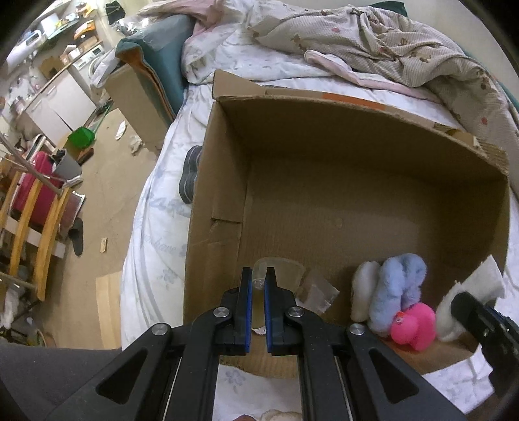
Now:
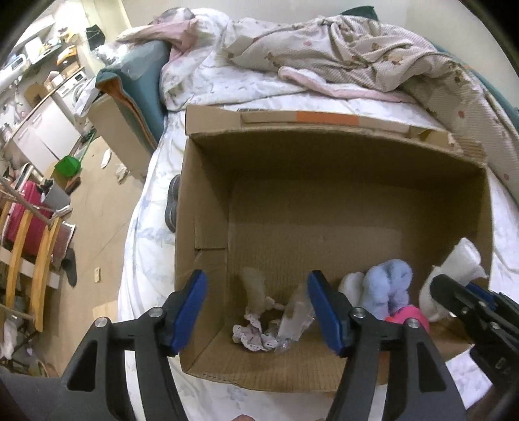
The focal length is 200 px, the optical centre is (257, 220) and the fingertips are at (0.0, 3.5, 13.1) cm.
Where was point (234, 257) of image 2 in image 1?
[248, 233]
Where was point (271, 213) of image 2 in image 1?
[291, 191]
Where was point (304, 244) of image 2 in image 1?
[321, 226]
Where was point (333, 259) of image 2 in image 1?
[350, 245]
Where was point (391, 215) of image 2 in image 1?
[411, 207]
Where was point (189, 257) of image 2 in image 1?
[205, 226]
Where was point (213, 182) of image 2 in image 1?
[235, 152]
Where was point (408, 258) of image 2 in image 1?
[423, 254]
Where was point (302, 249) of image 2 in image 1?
[319, 231]
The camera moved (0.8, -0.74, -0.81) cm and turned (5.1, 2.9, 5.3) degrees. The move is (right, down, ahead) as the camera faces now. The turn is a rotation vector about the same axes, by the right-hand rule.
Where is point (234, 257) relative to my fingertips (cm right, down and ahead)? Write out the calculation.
Match in image 1: (248, 233)
Lens distortion: small
With the camera's turn undone = (248, 233) rotated by (-5.1, -2.9, -5.3) degrees = (240, 252)
Parallax in x = 240 - 234 = 6 px, too small to triangulate
Depth by eye ≈ 22.0 cm
Right of the camera = (x - centre x) · depth / focal length = (234 - 257) · 22.0 / 200 = -2.5 cm
Down from the camera = (y - centre y) · depth / focal length = (257 - 220) · 22.0 / 200 = 4.1 cm
From the fingertips = (right, down, depth) - fingertips = (-2.5, 4.1, 22.0) - (0.0, 3.5, 13.1) = (-2.5, 0.6, 8.9) cm
If I closed now, would that point be between the fingertips? no
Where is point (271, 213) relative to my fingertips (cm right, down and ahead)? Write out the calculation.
Match in image 1: (291, 191)
Lens distortion: small
With the camera's turn undone = (291, 191) rotated by (-5.1, -2.9, -5.3) degrees = (278, 207)
Parallax in x = 278 - 271 = 7 px, too small to triangulate
Depth by eye ≈ 21.9 cm
Right of the camera = (x - centre x) · depth / focal length = (271 - 257) · 21.9 / 200 = 1.5 cm
Down from the camera = (y - centre y) · depth / focal length = (213 - 220) · 21.9 / 200 = -0.8 cm
From the fingertips = (right, down, depth) - fingertips = (1.5, -0.8, 21.9) - (0.0, 3.5, 13.1) = (1.5, -4.3, 8.8) cm
If I closed now, would that point be between the fingertips? no
